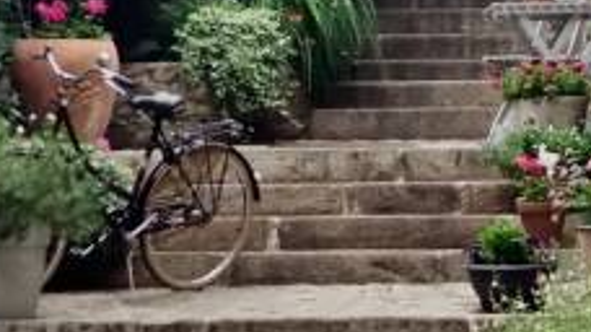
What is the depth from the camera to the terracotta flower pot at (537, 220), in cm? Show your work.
Edge pixels: (543, 200), (543, 247)
Real size parallel to the image plane ≈ 21.6 cm
Apparent size = 247 − 200 = 47 px
Focal length ≈ 1810 px
Depth = focal length × real size / apparent size = 1810 × 21.6 / 47 = 831.8 cm
